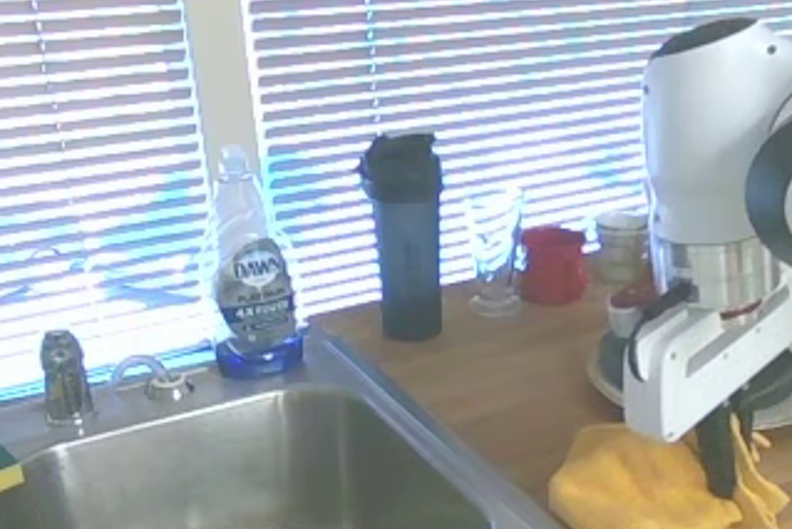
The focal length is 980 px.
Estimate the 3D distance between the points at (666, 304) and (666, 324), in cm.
1.4
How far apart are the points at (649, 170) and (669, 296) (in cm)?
8.6
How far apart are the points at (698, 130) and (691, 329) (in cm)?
13.2
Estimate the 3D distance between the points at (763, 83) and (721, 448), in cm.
27.7
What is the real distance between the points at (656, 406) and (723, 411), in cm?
9.8
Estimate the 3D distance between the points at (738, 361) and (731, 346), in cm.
1.8
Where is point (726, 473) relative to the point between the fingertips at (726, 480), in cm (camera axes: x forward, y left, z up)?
-1.7, 0.5, 0.8
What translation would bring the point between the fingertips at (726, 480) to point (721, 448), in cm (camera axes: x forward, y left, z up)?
-3.1, 1.2, 2.8
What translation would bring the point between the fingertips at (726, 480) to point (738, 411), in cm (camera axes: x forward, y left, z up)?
-3.2, -0.1, 5.7
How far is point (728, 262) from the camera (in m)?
0.65
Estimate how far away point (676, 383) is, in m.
0.67
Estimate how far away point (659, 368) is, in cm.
64.9
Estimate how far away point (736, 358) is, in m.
0.71
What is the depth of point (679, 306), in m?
0.67
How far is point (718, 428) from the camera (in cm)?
73.8
